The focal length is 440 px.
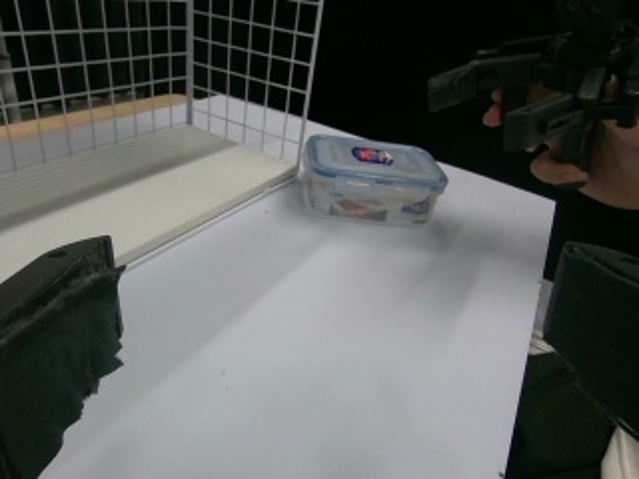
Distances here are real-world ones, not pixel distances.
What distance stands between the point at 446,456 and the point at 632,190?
260 mm

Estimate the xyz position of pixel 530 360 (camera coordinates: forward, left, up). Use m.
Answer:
(0.295, -0.139, -0.080)

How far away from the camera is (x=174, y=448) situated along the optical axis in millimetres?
192

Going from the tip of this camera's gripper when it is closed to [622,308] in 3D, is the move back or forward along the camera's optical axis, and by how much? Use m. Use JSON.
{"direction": "back", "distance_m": 0.038}

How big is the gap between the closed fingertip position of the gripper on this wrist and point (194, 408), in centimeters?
13.9

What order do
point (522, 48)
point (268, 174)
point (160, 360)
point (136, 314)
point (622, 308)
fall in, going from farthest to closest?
point (268, 174), point (522, 48), point (136, 314), point (160, 360), point (622, 308)

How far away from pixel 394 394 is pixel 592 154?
24.8 cm

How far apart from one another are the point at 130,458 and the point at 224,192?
0.784 feet

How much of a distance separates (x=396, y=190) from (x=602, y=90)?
161 millimetres

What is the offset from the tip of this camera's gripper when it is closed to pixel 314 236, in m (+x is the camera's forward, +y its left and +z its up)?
(0.256, 0.007, 0.010)

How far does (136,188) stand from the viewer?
0.356m

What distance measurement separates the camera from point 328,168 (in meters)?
0.378

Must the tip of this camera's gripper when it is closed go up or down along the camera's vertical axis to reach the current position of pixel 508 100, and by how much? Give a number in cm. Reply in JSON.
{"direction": "up", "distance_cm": 11.4}

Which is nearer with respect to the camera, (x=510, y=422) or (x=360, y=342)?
(x=510, y=422)

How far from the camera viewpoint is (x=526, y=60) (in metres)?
0.318

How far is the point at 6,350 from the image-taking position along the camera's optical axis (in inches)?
2.32

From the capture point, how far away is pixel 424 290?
330 mm

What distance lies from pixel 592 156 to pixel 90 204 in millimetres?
389

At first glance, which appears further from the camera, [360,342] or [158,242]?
[158,242]

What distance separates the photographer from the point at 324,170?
0.377m

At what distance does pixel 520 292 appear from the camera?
351 millimetres

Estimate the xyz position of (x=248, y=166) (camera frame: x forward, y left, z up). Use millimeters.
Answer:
(435, 72, 74)

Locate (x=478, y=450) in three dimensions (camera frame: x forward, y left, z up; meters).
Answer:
(0.222, -0.079, -0.106)

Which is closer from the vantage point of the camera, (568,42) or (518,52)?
(568,42)

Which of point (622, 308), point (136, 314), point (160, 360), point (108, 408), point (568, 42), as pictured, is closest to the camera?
point (622, 308)

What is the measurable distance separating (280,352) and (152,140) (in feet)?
0.998

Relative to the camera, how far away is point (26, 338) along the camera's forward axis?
63mm
